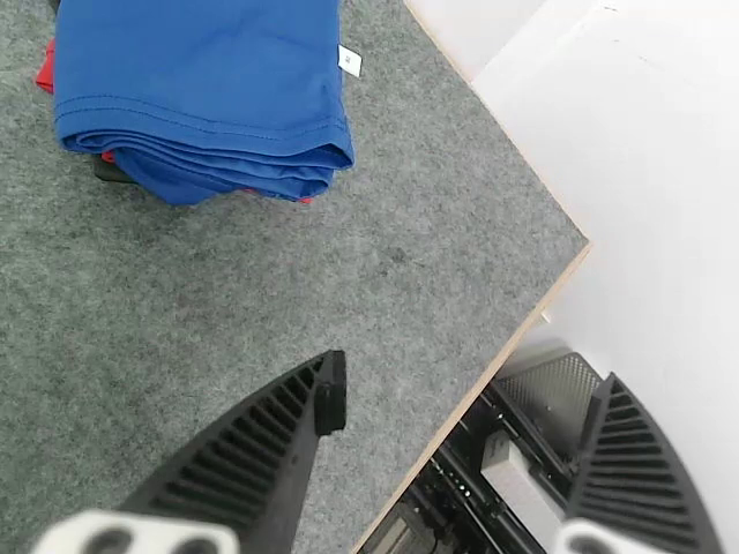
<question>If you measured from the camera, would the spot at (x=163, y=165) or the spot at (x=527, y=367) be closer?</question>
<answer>The spot at (x=163, y=165)</answer>
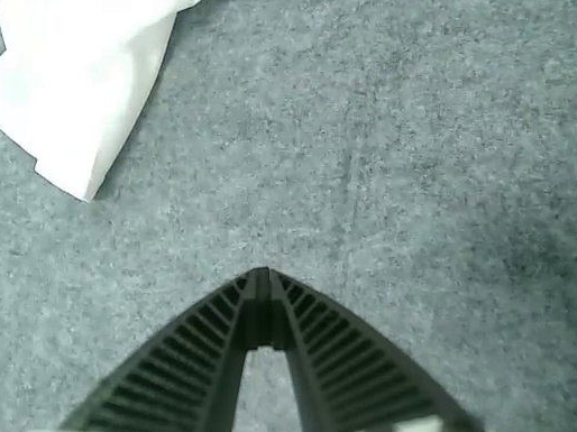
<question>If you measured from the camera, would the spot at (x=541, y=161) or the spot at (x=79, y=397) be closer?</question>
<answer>The spot at (x=541, y=161)</answer>
